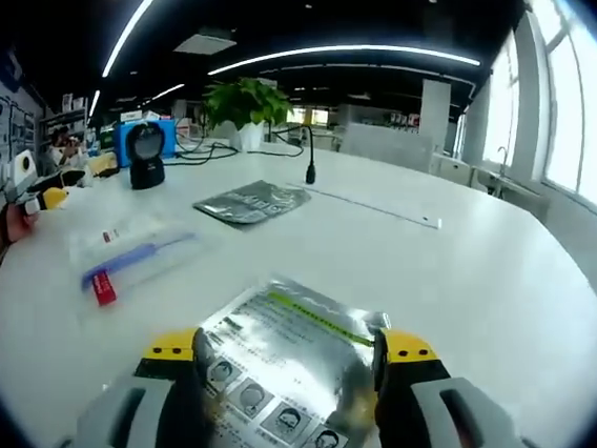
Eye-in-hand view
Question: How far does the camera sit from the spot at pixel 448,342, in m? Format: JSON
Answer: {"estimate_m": 0.113}

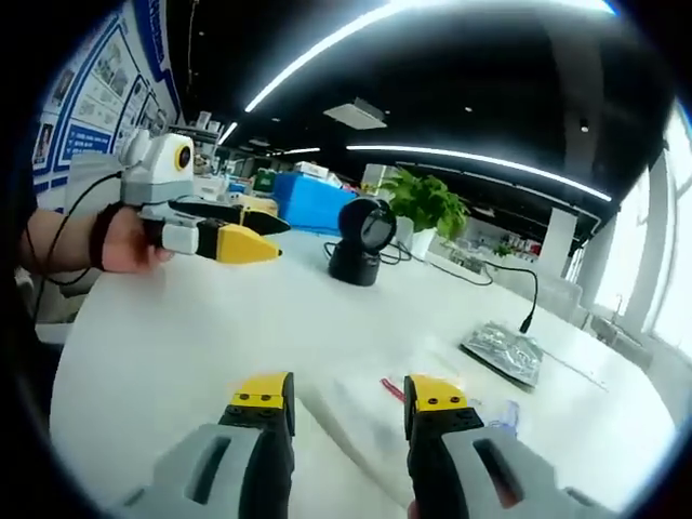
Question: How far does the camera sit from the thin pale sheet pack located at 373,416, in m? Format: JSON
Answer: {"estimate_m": 0.125}

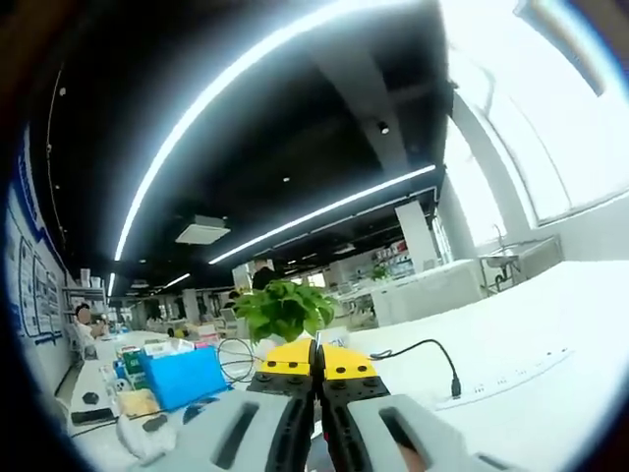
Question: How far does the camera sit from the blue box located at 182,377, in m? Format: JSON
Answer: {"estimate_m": 0.345}

